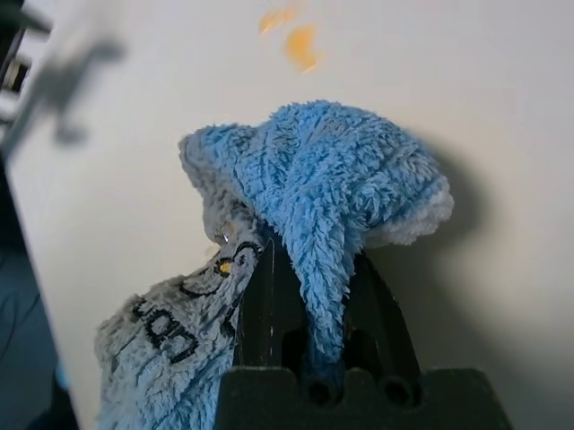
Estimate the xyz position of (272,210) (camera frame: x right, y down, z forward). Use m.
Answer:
(-0.003, -0.001, 0.106)

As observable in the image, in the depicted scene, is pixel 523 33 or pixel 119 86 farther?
pixel 119 86

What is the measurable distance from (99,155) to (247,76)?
174 mm

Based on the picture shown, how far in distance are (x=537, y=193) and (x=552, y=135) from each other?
20mm

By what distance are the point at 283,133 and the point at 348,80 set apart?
0.252ft

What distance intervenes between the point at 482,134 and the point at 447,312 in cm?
6.8

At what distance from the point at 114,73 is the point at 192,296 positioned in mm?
294

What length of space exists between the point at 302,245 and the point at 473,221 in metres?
0.077

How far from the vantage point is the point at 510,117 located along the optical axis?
12.8 centimetres

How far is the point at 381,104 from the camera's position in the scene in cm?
16.1

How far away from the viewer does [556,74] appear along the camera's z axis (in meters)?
0.123

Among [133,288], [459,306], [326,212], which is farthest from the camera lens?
[133,288]

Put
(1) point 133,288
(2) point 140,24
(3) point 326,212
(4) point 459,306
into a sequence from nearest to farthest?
1. (3) point 326,212
2. (4) point 459,306
3. (1) point 133,288
4. (2) point 140,24

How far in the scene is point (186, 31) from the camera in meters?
0.277

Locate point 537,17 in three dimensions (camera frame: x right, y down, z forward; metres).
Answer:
(0.095, -0.073, 0.131)

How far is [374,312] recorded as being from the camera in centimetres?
8.1

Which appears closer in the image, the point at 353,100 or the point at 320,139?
the point at 320,139

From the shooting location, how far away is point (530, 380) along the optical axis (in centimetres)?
11.0

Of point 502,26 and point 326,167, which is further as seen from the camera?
point 502,26

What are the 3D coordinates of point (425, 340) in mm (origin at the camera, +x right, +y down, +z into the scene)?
(54, 48, 131)

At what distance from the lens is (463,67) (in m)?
0.142

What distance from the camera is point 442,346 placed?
0.127 m

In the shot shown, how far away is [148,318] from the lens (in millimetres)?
126
